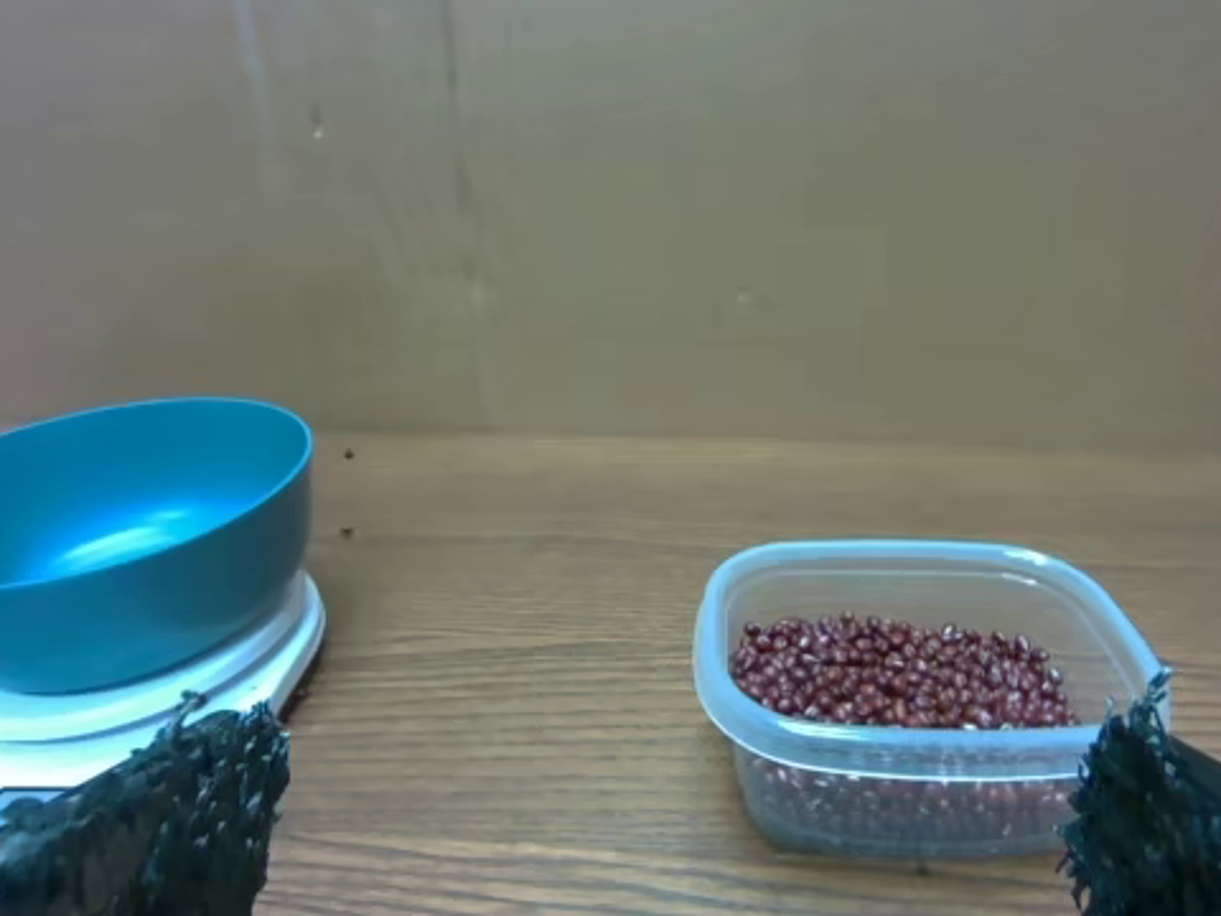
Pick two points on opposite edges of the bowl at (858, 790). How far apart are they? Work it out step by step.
Physical size: about 12.1 cm
Edges: (925, 543), (925, 856)
Apparent size = 856 - 543 = 313 px
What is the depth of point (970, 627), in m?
0.349
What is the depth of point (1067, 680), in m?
0.327
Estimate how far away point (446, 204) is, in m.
0.567
